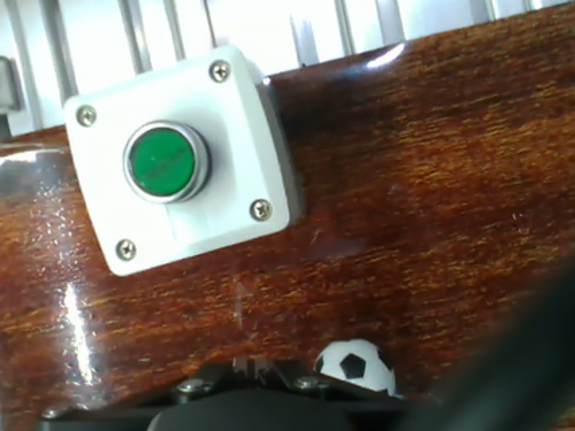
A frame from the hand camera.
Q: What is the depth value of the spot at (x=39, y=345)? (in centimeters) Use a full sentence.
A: The camera sees the spot at (x=39, y=345) at a depth of 30.7 cm.
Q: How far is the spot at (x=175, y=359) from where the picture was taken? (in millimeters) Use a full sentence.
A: The camera sees the spot at (x=175, y=359) at a depth of 299 mm.
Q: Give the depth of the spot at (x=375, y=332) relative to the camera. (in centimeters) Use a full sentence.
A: Looking through the camera, the spot at (x=375, y=332) is about 28.8 cm away.
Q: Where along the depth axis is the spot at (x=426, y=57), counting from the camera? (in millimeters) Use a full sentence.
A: The range from the camera to the spot at (x=426, y=57) is 277 mm.
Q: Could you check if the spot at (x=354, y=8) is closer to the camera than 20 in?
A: yes
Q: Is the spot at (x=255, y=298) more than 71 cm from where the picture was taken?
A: no
